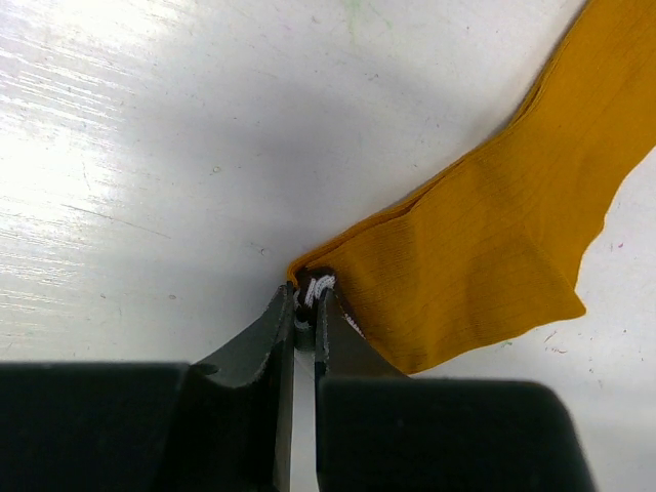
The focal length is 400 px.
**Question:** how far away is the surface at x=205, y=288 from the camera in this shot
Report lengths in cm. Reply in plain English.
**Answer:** About 14.7 cm from the camera.

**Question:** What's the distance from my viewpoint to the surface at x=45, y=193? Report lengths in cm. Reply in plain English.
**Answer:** The depth is 11.9 cm.

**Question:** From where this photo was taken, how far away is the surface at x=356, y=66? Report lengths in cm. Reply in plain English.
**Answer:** I'd estimate 13.3 cm.

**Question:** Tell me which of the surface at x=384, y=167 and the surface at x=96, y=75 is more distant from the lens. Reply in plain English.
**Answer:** The surface at x=384, y=167 is the farther one.

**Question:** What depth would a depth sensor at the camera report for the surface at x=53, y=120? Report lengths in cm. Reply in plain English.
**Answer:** It's roughly 11.2 cm from the lens.

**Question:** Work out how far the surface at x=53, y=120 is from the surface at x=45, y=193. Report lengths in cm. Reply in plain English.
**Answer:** ~2.2 cm

